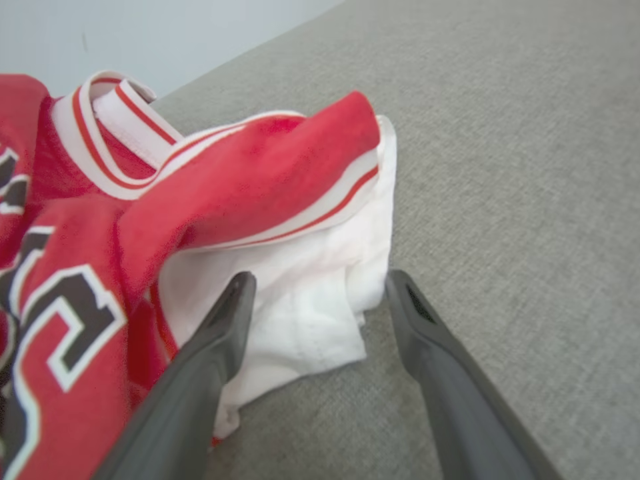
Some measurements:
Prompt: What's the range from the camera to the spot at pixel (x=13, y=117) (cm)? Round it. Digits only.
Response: 11

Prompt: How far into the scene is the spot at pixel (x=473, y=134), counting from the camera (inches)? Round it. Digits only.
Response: 6

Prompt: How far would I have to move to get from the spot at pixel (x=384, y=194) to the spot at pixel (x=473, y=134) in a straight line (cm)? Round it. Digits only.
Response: 7

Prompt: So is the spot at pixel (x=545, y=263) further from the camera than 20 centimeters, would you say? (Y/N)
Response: N.

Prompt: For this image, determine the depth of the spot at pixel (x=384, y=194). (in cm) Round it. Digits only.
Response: 13

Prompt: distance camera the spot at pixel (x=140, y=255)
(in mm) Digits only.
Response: 84

